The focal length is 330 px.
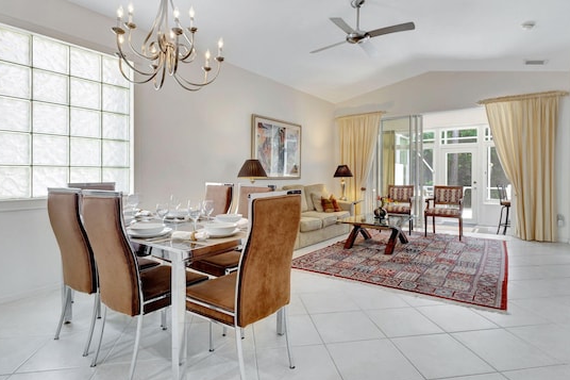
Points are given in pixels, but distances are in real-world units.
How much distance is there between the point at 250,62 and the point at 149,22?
1641 mm

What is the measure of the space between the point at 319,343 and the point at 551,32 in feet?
15.0

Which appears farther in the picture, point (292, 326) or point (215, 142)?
point (215, 142)

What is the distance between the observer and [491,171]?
7359 millimetres

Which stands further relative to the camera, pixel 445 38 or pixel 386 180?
pixel 386 180

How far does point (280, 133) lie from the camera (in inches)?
233

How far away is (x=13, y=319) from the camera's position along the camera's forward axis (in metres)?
2.62

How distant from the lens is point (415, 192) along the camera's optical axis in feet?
22.7

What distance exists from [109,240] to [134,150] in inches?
88.3

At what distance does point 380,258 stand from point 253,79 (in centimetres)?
335

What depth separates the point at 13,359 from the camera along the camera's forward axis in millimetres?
2073

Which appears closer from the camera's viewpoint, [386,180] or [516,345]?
[516,345]

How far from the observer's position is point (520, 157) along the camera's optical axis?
214 inches

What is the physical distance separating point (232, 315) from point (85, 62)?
320 cm

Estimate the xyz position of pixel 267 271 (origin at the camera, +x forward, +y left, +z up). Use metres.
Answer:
(1.77, 0.09, -0.43)

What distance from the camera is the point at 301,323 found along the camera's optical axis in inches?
101

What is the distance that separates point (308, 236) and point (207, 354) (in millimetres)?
3125

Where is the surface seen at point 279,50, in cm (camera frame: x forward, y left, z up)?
(470, 8, 202)

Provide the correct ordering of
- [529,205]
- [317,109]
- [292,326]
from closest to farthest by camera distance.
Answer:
[292,326] → [529,205] → [317,109]

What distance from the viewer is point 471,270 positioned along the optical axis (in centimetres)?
376

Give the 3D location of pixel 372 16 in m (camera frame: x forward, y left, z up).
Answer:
(3.94, -1.08, 2.13)

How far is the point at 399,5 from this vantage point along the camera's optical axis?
12.0 feet

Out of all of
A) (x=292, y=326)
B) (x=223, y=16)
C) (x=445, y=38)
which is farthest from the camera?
(x=445, y=38)
